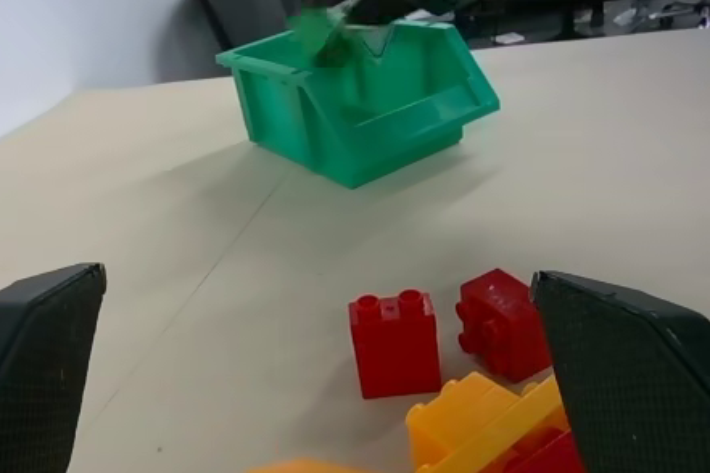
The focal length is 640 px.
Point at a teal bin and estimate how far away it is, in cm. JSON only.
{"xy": [421, 106], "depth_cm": 44.5}
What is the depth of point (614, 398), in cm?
7.9
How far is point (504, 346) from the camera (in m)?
0.248
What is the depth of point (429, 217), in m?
0.394
